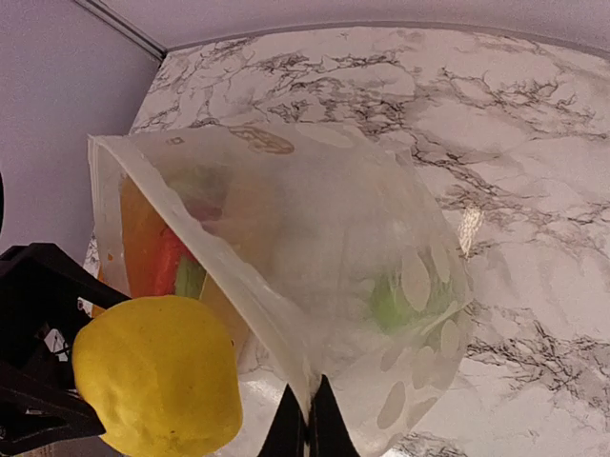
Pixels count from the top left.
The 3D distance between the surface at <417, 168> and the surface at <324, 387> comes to 30.9 cm.
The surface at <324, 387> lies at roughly 8.2 cm from the camera.
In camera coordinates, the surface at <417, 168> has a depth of 34.3 cm.
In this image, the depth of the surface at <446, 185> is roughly 32.4 cm.
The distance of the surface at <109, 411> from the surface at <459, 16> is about 52.1 cm.
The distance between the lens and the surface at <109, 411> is 9.1 cm.
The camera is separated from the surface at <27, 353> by 13.1 cm.
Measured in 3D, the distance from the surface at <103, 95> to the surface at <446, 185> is 75.9 cm.
